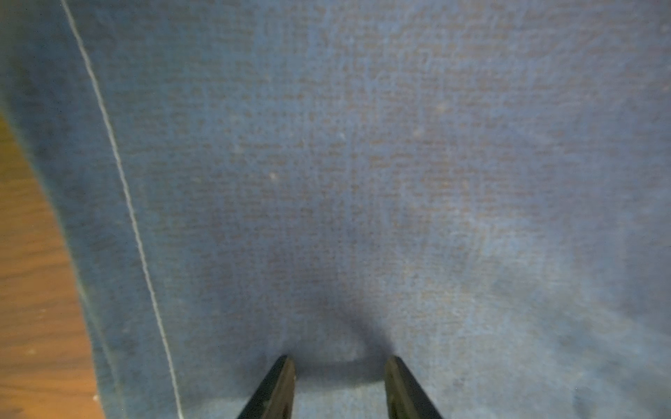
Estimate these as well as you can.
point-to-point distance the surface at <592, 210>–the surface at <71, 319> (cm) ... 19
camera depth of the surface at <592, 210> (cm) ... 8
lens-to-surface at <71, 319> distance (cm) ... 9
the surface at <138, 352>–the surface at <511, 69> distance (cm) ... 16
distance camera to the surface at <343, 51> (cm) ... 7
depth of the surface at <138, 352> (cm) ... 9
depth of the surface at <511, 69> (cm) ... 7
